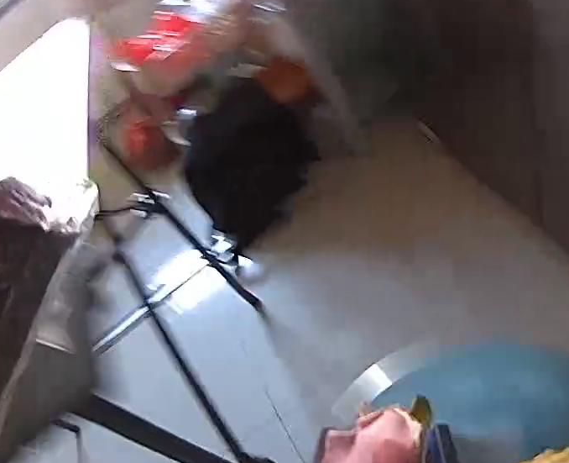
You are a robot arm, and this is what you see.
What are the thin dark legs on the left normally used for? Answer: holding something up off the floor
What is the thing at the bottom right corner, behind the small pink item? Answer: a round blue container
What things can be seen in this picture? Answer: A rack or stand with thin dark legs, a dark bag-like shape, blurry red and orange items, a blue round object and a pink item on a pale tiled floor.
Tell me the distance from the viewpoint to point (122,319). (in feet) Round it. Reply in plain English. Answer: That's 5 feet.
